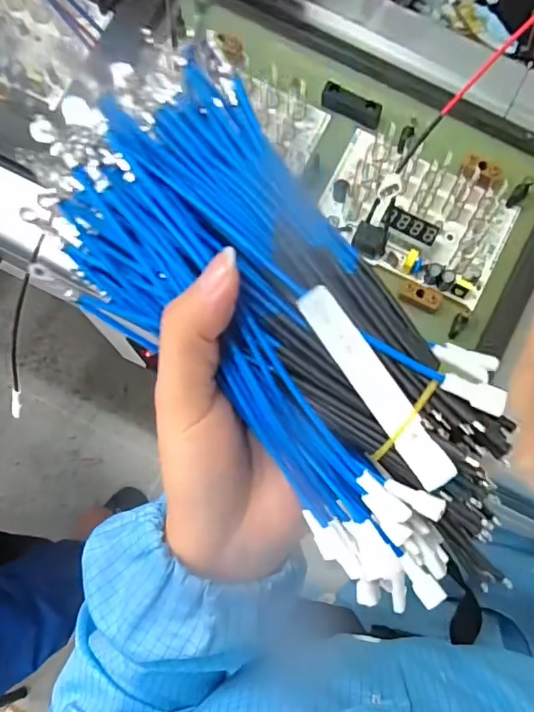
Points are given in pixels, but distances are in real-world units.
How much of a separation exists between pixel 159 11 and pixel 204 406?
397mm

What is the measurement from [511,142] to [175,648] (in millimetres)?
415

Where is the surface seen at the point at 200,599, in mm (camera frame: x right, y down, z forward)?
(-26, 98, 192)

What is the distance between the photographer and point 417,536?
0.619 feet

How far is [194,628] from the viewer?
195mm

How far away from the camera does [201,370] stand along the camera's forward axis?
18.0 centimetres

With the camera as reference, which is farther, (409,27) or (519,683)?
(409,27)

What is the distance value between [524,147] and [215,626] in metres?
0.404

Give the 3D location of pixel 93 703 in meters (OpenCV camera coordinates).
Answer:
(-0.093, 0.185, 0.248)

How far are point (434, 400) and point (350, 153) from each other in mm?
292

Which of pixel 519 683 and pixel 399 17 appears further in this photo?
pixel 399 17

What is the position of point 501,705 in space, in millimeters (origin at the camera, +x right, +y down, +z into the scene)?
(118, 174, 221)

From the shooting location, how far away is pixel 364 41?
0.445 metres

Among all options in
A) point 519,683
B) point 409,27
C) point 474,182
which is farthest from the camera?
point 409,27

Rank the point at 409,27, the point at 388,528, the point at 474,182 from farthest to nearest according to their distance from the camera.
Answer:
1. the point at 409,27
2. the point at 474,182
3. the point at 388,528

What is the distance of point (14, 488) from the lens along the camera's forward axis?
114.6 cm

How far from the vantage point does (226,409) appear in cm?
19.0

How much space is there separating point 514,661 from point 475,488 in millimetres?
189

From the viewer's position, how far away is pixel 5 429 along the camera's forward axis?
3.849 ft

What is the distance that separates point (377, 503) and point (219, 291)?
0.092 meters

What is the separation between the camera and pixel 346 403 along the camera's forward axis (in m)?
0.184

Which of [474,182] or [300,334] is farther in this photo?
[474,182]

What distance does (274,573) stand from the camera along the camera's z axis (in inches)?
8.18
